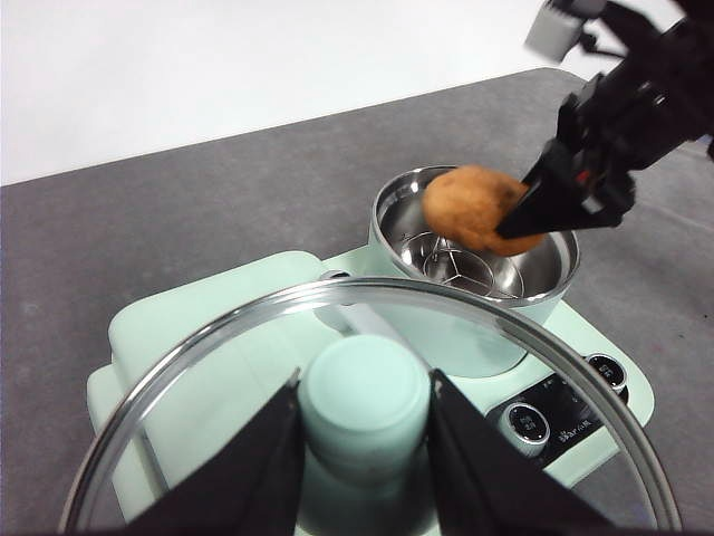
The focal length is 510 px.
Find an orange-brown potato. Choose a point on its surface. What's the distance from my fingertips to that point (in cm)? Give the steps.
Where the fingertips would meet: pixel (369, 390), depth ≈ 12.3 cm
Orange-brown potato: pixel (466, 200), depth ≈ 38.2 cm
Forward = object depth − fingertip depth = 38.2 − 12.3 = 25.9 cm
Right of the fingertips ≈ 7.5 cm
Down from the fingertips ≈ -8.1 cm
Straight-line distance = √(forward² + right² + down²) = √(25.9² + 7.5² + (-8.1)²) = 28.2 cm
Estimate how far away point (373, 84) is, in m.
0.780
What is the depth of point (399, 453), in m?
0.104
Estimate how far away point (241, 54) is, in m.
0.633
